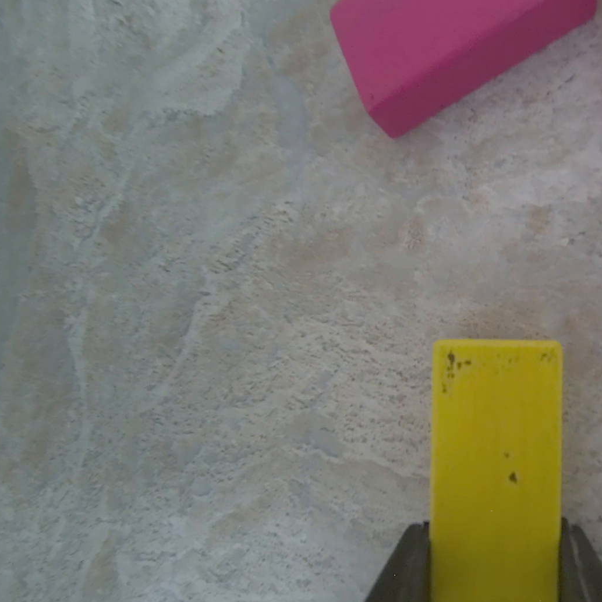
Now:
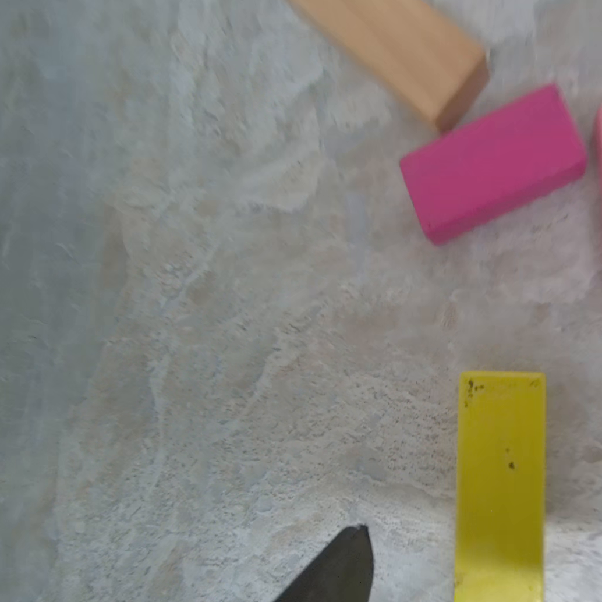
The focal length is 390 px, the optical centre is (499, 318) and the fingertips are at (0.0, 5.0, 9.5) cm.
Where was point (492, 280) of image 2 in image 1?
[470, 180]
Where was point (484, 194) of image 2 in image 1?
[449, 41]
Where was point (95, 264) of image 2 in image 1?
[3, 204]
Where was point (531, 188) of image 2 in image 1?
[513, 28]
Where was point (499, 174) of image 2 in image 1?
[470, 7]
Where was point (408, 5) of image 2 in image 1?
out of view
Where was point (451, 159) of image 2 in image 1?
out of view
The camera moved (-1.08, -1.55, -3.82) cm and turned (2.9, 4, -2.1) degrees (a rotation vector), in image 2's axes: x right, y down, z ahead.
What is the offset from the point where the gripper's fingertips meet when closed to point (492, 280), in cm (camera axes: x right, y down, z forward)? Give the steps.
Same point in image 1: (470, 180)
Lens distortion: small
With the camera's turn undone = (470, 180) rotated by (-2.9, -4, 2.1) degrees = (448, 199)
Shift in y = 199 - 280 = -81 px
Pixels from centre = 199 - 318 = -119 px
Depth = (focal length × move down - pixels from centre × move ahead) / shift = (390 × (-1.55) - (-119) × (-3.82)) / (-81) = (-604.5 - 454.58) / (-81) = -1059.08 / (-81) = 13.1 cm
Right of the camera = (x - centre x) × depth / focal length = (492 - 499) × 13.1 / 390 = -0.2 cm
Down from the camera = (y - centre y) × depth / focal length = (280 - 318) × 13.1 / 390 = -1.3 cm
From the fingertips = (right, down, depth) - fingertips = (-0.2, -1.3, 13.1) - (0.0, 5.0, 9.5) = (-0.2, -6.3, 3.6) cm
Between the fingers? no
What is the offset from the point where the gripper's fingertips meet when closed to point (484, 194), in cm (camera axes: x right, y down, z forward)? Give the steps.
Same point in image 1: (449, 41)
Lens distortion: small
With the camera's turn undone = (449, 41) rotated by (-2.9, -4, 2.1) degrees = (433, 65)
Shift in y = 65 - 194 = -129 px
Pixels from centre = 65 - 318 = -253 px
Depth = (focal length × move down - pixels from centre × move ahead) / shift = (390 × (-1.55) - (-253) × (-3.82)) / (-129) = (-604.5 - 966.46) / (-129) = -1570.96 / (-129) = 12.2 cm
Right of the camera ≈ -0.4 cm
Down from the camera ≈ -3.6 cm
From the fingertips = (right, down, depth) - fingertips = (-0.4, -3.6, 12.2) - (0.0, 5.0, 9.5) = (-0.4, -8.6, 2.7) cm
Between the fingers? no
